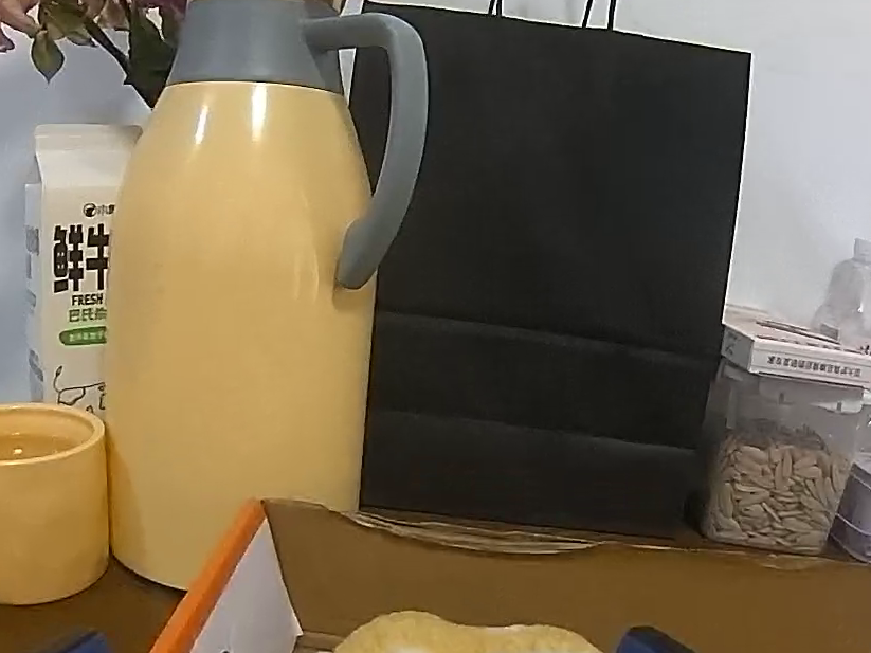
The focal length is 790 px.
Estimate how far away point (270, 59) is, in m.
0.336
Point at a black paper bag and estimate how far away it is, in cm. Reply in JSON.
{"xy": [550, 262], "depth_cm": 47.4}
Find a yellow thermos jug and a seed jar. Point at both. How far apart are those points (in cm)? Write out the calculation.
Yellow thermos jug: at (243, 284), depth ≈ 34.5 cm
Seed jar: at (778, 464), depth ≈ 47.5 cm
Offset in the image plane ≈ 33.9 cm
Depth offset = 47.5 - 34.5 = 13.0 cm
Distance = √(offset in the image plane² + depth offset²) = √(33.9² + 13.0²) = 36.3 cm
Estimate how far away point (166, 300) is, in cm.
35.0
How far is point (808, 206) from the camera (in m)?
0.543
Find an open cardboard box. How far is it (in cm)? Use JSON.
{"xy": [582, 580], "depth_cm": 32.9}
